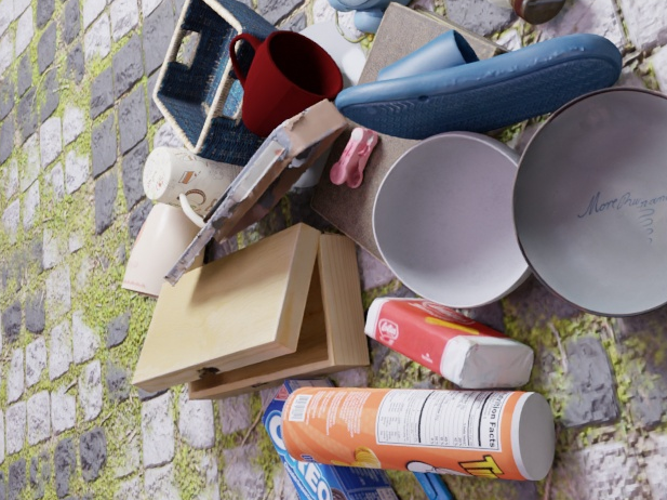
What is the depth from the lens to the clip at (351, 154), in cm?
88.4
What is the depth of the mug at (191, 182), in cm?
108.5
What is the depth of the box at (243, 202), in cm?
94.1
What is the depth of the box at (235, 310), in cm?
97.5
